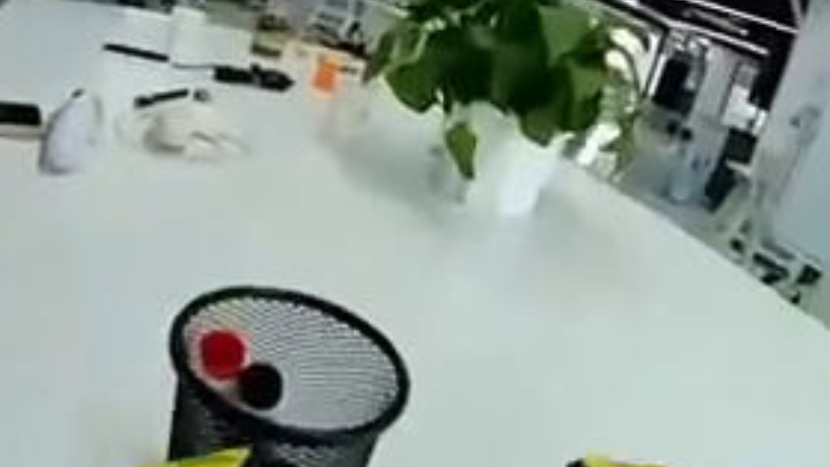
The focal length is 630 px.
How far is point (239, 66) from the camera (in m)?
1.19
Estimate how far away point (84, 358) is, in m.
0.31
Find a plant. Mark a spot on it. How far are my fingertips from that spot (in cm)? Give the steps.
Where the fingertips would meet: pixel (445, 444), depth ~ 12.8 cm
Plant: pixel (498, 40), depth ~ 68.4 cm
Forward = object depth - fingertip depth = 68.4 - 12.8 = 55.6 cm
Right of the fingertips ~ 10.6 cm
Down from the fingertips ~ -22.1 cm
Distance = sqrt(forward**2 + right**2 + down**2) = sqrt(55.6**2 + 10.6**2 + (-22.1)**2) = 60.8 cm
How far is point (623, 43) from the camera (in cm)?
72.4
